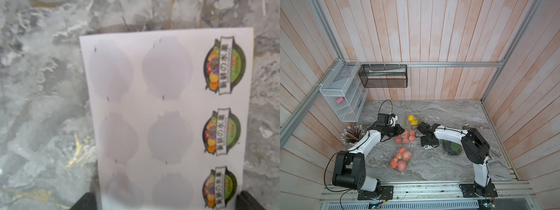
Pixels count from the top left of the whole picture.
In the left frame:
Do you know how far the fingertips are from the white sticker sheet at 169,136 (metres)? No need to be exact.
0.04 m away.

